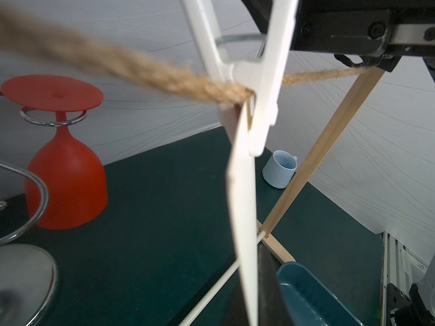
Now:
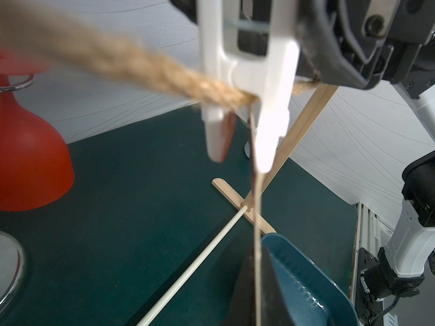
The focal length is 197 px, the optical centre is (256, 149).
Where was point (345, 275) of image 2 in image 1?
[372, 314]
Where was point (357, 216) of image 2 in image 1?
[383, 247]
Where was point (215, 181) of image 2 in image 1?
hidden
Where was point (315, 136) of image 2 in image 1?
[335, 160]
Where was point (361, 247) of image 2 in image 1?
[389, 283]
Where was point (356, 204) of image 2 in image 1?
[382, 233]
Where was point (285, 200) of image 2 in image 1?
[304, 226]
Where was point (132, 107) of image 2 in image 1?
[159, 132]
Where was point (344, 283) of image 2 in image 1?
[371, 323]
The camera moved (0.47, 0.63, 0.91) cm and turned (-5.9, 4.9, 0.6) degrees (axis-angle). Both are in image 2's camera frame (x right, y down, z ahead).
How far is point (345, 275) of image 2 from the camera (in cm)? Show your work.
In image 1: (372, 314)
Lens distortion: small, but non-square pixels can throw off triangulation
Depth: about 52.4 cm
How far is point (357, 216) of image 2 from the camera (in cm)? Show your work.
In image 1: (383, 247)
Lens distortion: small, but non-square pixels can throw off triangulation
Depth: about 71.6 cm
